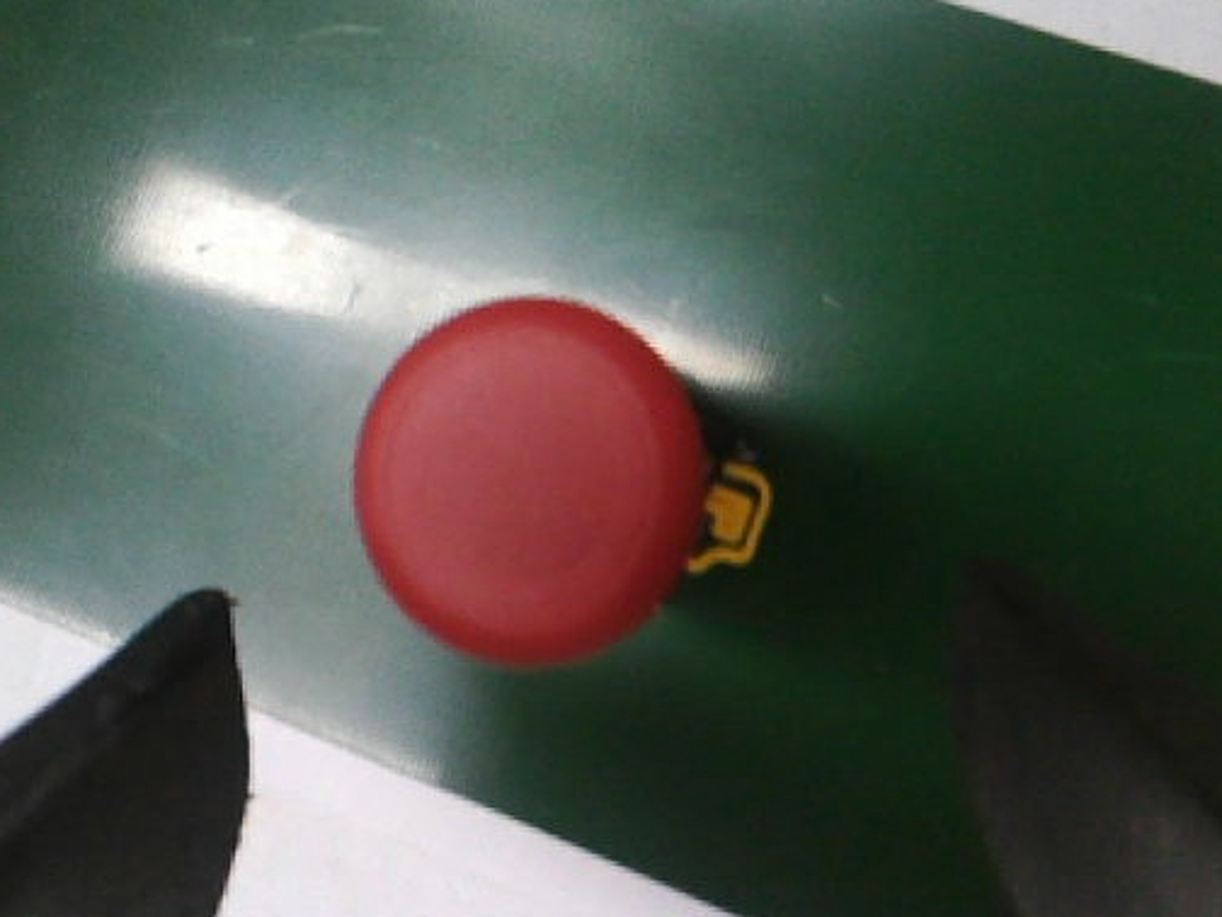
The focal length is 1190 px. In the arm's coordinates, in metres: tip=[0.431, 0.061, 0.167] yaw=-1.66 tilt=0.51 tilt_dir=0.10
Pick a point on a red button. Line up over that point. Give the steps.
Red button: pixel (529, 462)
Going straight down, the gripper lands at: (617, 667)
Error right in the picture ≈ -0.008 m
Error up in the picture ≈ 0.021 m
Picture right, in the arm's axes = (cos(yaw), sin(yaw)) = (cos(-1.66), sin(-1.66)) = (-0.089, -0.996)
Picture up, in the arm's axes = (-sin(yaw), cos(yaw)) = (0.996, -0.089)
Move = error right * picture right + error up * picture up = -0.008 * (-0.089, -0.996) + 0.021 * (0.996, -0.089) = (0.022, 0.006) m
New position = tip + move = (0.431, 0.061) + (0.022, 0.006) = (0.453, 0.067) m
Distance to move = sqrt(0.022^2 + 0.006^2) = 0.023 m
Lined up to begin with (within 0.02 m)? 0.023 >= 0.02, so no
